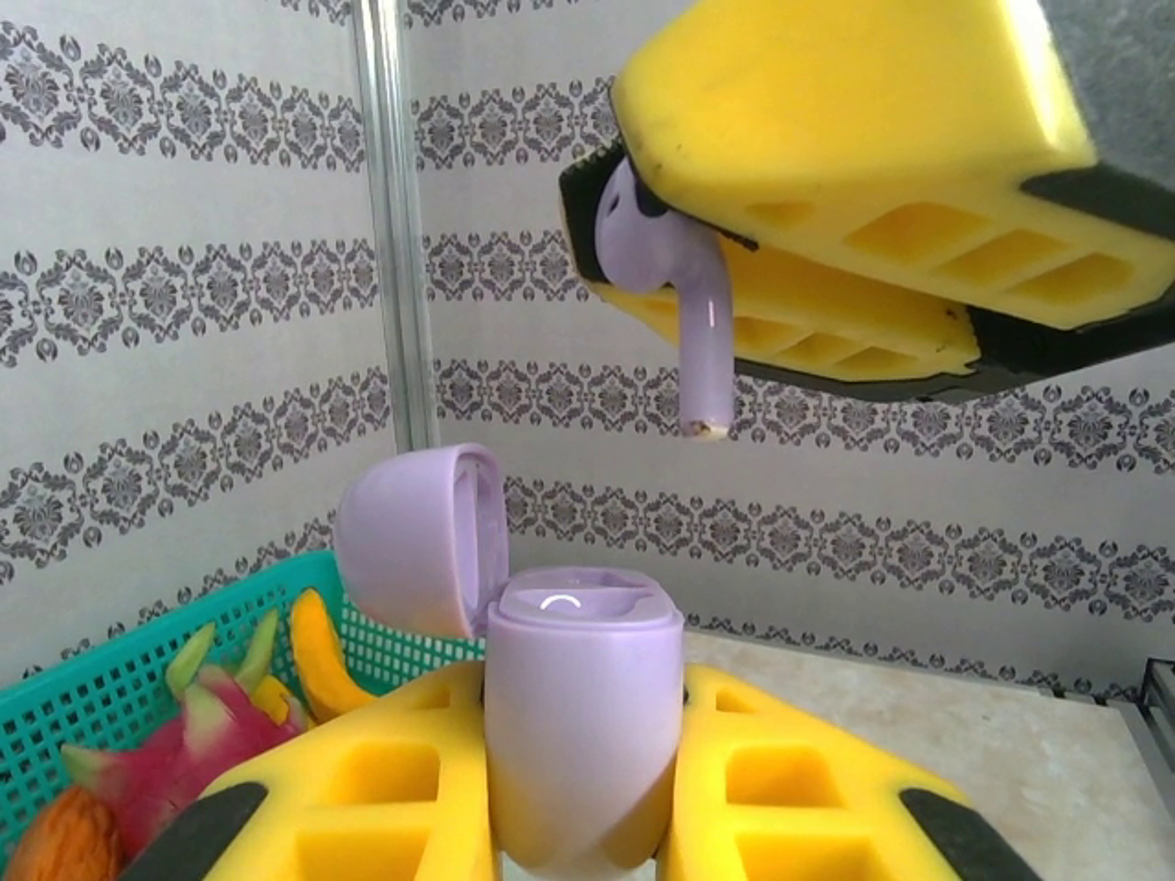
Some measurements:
Query: If a robot asked for the rightmost of the case lid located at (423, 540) and the pale purple earbud located at (647, 256) picked the case lid, did it make a mistake?
Result: yes
Query: Which way does the pale purple earbud located at (647, 256) slide in the picture if it's pulled toward the case lid, left or right?
Result: left
Query: With a gradient filter shading the upper part of the frame, which of the pale purple earbud located at (647, 256) or the case lid receives heavier shading?
Result: the pale purple earbud
Query: If you crop this photo from the top edge downward, is the case lid the last of the two to be cut away, compared with the pale purple earbud located at (647, 256)?
Result: yes
